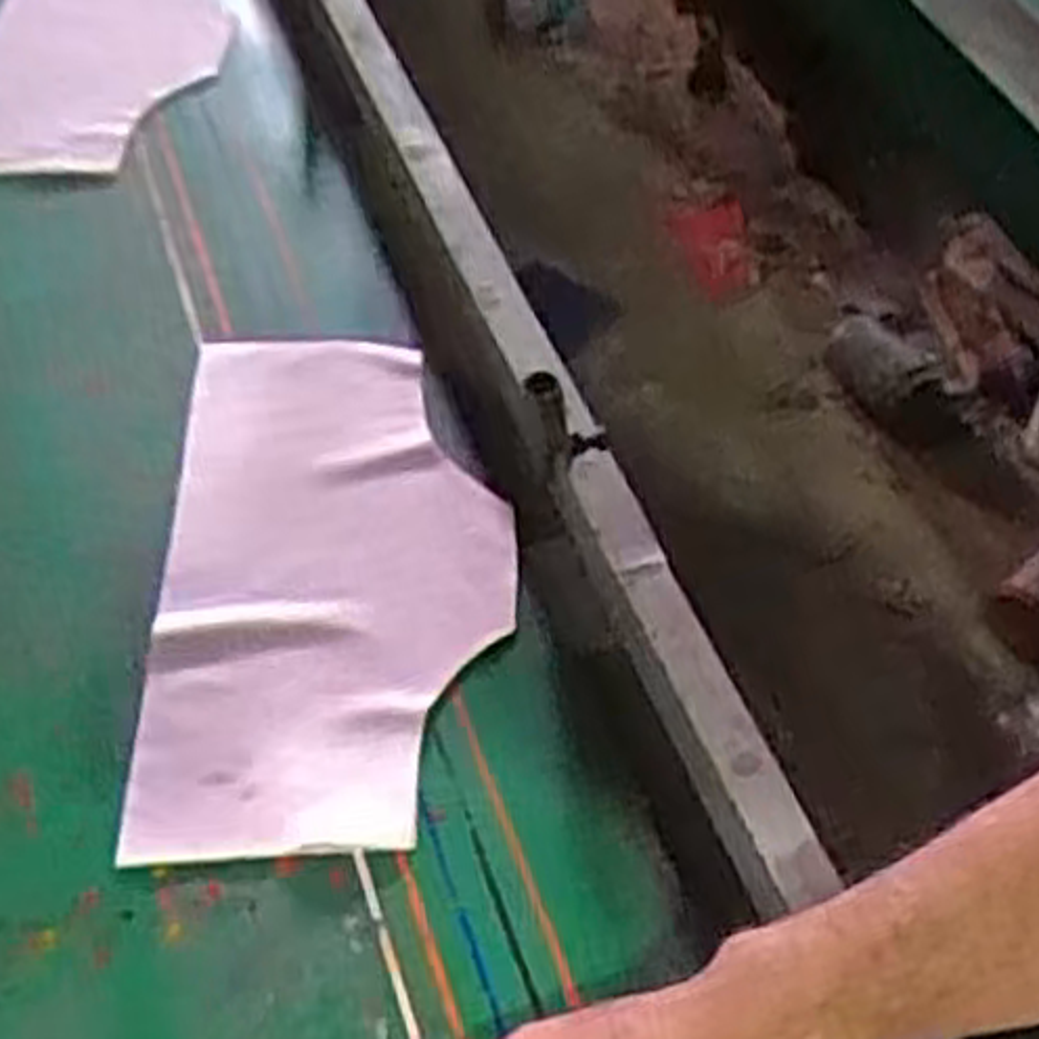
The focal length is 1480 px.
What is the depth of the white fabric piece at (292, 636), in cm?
71.2
